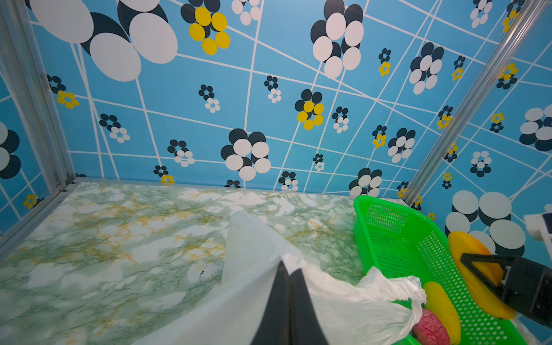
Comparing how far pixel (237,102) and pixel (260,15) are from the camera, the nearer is pixel (260,15).
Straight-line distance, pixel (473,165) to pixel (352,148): 41.7 cm.
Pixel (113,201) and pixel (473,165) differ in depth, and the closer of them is pixel (113,201).
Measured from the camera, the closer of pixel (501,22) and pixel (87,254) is pixel (87,254).
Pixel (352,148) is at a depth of 69.6 cm.
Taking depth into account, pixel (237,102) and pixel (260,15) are 19.9 cm apart.
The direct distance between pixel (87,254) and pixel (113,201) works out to 13.5 cm.
